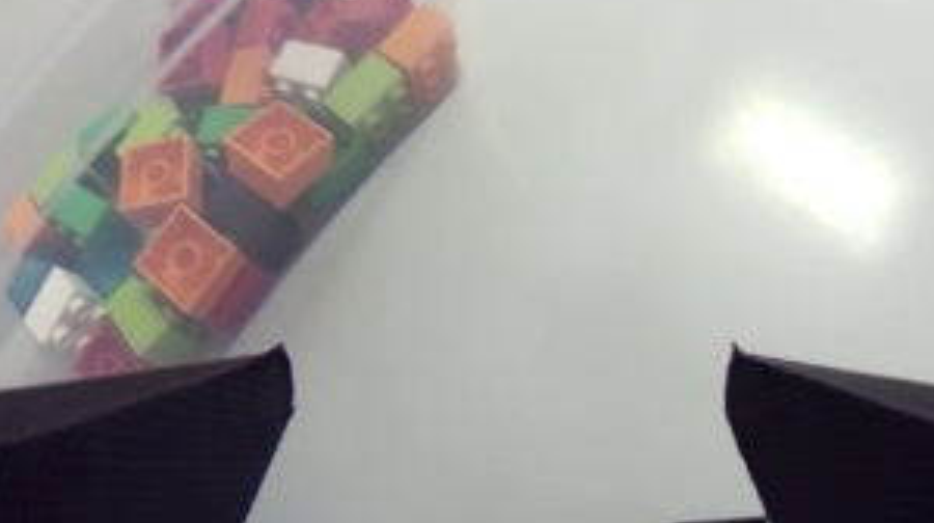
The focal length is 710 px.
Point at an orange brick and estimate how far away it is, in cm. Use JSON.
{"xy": [281, 144], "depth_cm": 23.9}
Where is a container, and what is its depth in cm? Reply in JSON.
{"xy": [116, 66], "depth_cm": 14.2}
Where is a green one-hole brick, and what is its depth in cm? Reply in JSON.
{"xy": [365, 98], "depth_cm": 27.0}
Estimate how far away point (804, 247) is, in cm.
27.0
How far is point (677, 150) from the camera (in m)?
0.30
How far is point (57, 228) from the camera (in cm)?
16.4
